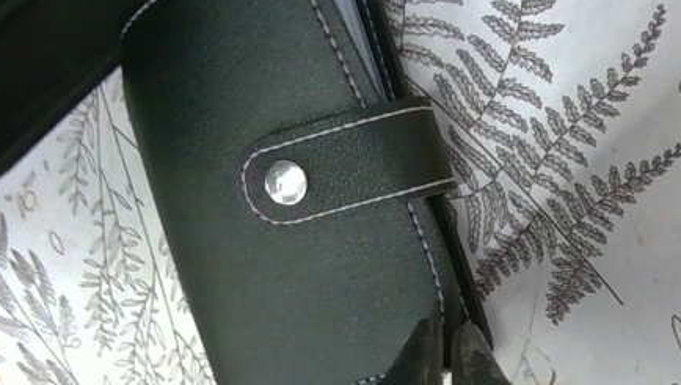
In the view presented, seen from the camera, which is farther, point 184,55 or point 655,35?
point 184,55

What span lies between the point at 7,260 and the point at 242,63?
0.133m

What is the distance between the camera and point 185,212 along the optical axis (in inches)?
6.59

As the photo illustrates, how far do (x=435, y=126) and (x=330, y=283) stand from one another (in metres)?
0.042

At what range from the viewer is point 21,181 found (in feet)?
0.776

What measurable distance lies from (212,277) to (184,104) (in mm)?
40

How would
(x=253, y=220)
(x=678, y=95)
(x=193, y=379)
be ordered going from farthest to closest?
(x=193, y=379) > (x=253, y=220) > (x=678, y=95)

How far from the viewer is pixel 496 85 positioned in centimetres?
15.5

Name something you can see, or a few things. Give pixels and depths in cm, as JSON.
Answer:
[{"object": "card holder", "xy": [291, 184], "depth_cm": 15.4}]

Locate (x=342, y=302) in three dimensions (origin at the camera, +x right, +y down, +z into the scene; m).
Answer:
(0.001, 0.025, 0.153)

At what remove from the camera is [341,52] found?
0.148 metres

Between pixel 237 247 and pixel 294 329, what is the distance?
0.023m

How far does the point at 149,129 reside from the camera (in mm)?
170

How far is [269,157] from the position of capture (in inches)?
6.11

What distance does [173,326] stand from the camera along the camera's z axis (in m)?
0.208

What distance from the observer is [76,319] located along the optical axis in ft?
0.749

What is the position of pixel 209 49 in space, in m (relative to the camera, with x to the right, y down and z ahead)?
(-0.028, -0.031, 0.160)

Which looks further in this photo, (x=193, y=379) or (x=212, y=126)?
(x=193, y=379)
